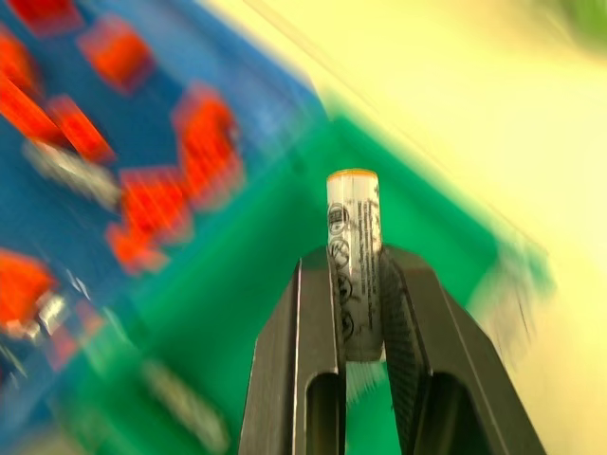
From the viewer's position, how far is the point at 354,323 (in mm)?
86

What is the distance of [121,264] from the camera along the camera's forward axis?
0.18 meters

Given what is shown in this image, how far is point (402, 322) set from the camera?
0.07 m

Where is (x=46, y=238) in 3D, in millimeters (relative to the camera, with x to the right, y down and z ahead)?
(-126, 5, 185)

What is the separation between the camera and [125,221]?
0.19m

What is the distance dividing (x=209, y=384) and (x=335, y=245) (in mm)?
109

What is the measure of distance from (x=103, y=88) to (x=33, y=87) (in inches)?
1.46

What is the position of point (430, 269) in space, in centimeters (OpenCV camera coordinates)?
(2.7, 0.9, 7.7)

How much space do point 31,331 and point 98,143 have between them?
0.332ft

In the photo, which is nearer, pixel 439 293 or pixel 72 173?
pixel 439 293

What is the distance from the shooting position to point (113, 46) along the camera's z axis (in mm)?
226

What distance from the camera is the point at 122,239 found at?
0.617ft

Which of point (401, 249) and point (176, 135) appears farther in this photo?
point (176, 135)

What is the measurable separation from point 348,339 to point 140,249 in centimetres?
13.5

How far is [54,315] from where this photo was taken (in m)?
0.17

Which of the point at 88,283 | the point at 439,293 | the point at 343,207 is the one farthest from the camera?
the point at 88,283

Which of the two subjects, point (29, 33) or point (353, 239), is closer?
point (353, 239)

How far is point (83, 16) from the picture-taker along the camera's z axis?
23.1cm

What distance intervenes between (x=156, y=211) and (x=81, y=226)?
0.125 feet

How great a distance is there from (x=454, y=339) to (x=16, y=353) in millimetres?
187

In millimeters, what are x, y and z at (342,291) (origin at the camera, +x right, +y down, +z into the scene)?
(10, 15, 88)

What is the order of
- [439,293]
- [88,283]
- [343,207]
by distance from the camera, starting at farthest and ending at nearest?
[88,283], [343,207], [439,293]

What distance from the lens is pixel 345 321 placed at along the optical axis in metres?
0.09
